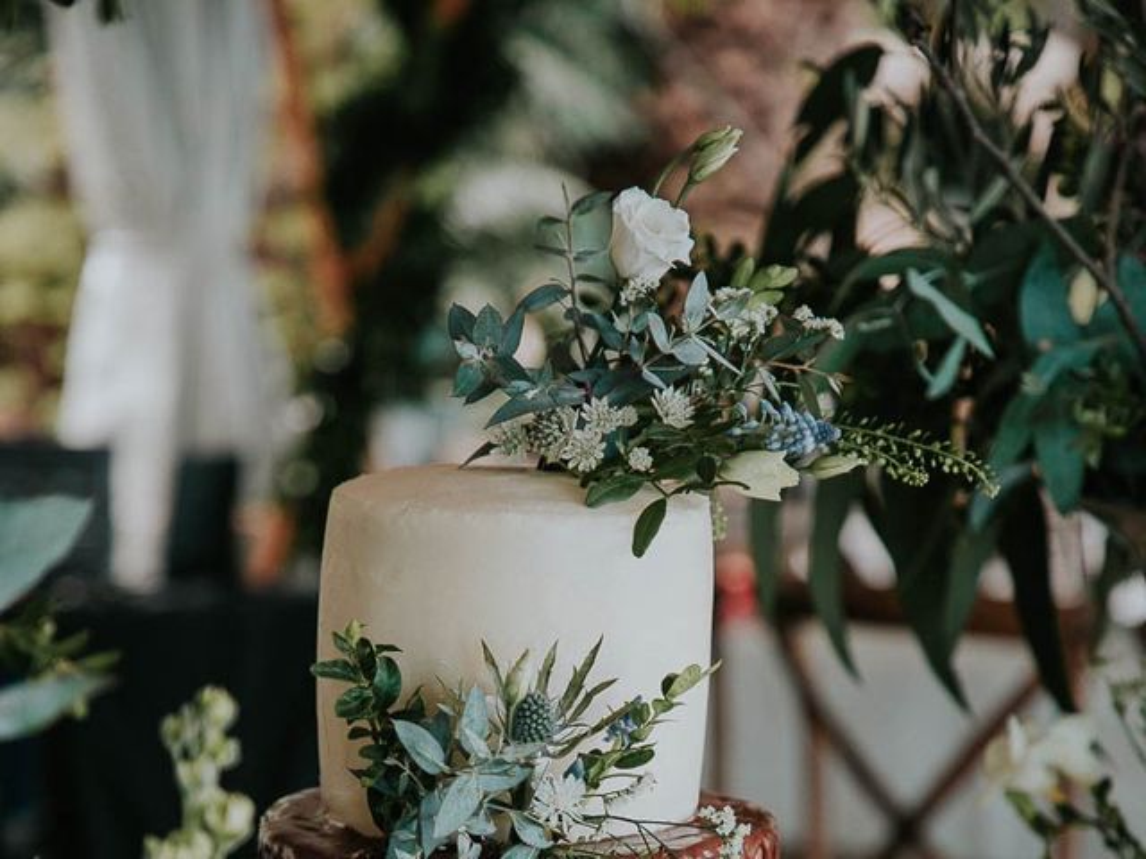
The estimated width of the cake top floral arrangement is 21.7 cm.
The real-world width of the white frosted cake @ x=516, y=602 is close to 14.9 cm.
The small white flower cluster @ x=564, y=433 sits 96.7 cm from the camera.
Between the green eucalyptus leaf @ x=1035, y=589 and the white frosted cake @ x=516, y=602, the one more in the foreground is the white frosted cake.
